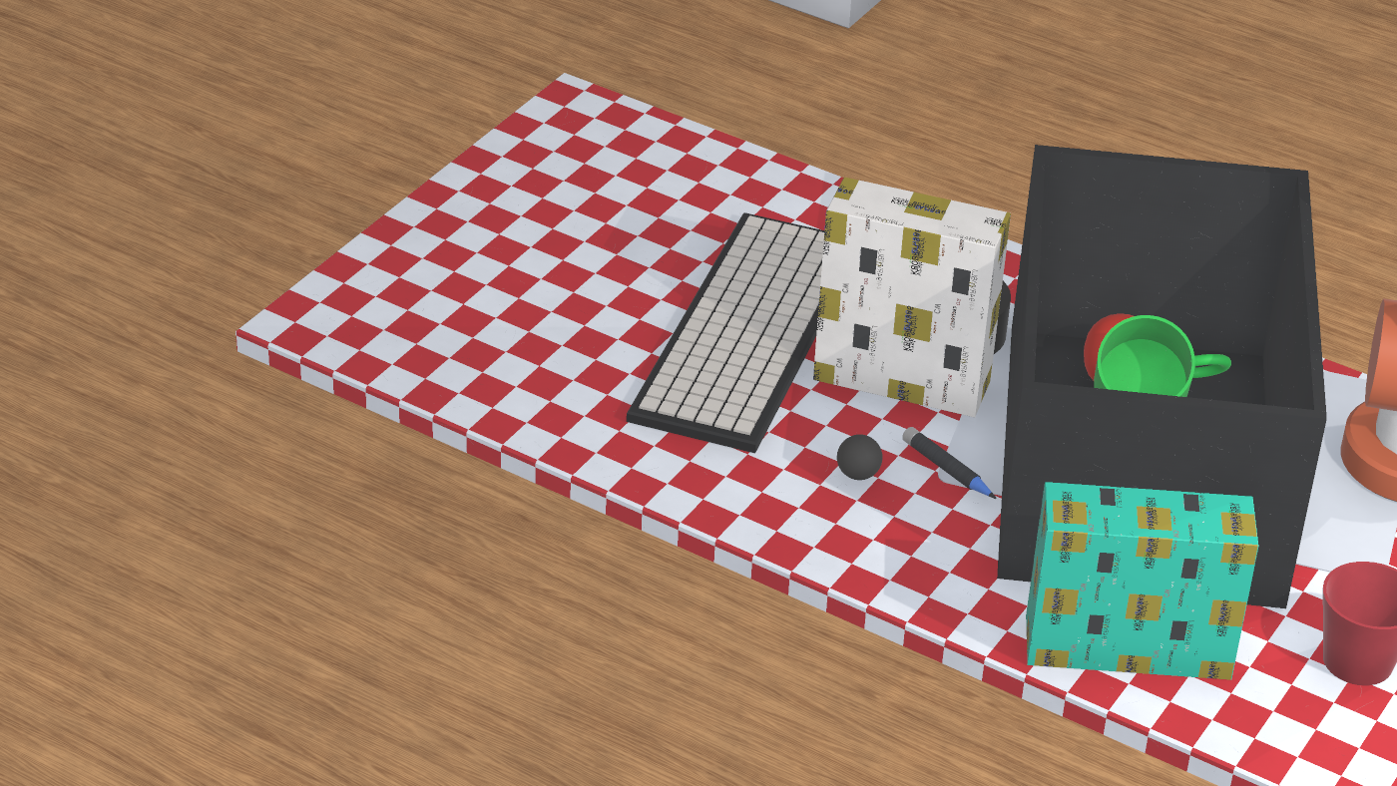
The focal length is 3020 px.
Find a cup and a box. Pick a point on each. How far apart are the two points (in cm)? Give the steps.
Cup: pixel (1360, 622), depth ≈ 267.6 cm
Box: pixel (1141, 581), depth ≈ 257.5 cm
Gap across the image ≈ 21.4 cm
Depth gap = 267.6 − 257.5 = 10.1 cm
Total distance = √(gap across the image² + depth gap²) = √(21.4² + 10.1²) = 23.7 cm
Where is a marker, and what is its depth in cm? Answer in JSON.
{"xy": [945, 461], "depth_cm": 283.7}
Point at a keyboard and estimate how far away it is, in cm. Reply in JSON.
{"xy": [738, 338], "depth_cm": 297.6}
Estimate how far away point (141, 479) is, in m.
3.774
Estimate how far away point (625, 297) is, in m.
3.045
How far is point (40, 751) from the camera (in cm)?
339.9
